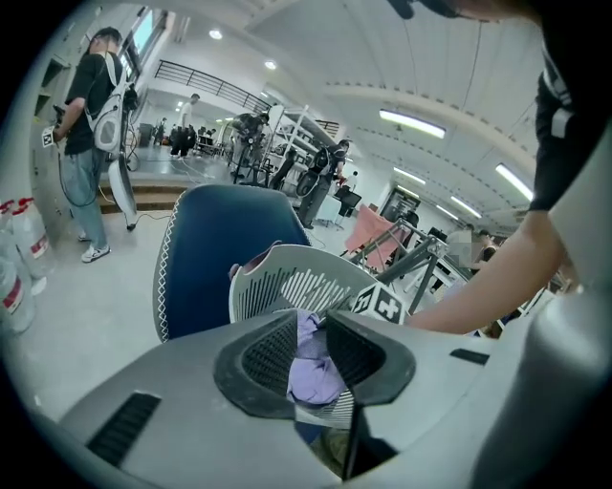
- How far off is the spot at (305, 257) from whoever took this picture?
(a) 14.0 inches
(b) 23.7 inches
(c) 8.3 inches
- a
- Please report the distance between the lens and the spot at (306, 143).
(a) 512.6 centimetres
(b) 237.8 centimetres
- b
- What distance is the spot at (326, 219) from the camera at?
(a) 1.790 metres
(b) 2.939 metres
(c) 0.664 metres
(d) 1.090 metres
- b
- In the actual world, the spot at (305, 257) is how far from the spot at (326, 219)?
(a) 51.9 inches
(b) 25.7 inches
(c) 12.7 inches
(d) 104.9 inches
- d
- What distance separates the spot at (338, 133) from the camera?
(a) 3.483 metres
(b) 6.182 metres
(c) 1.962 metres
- a
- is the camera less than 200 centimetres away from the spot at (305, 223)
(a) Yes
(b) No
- b
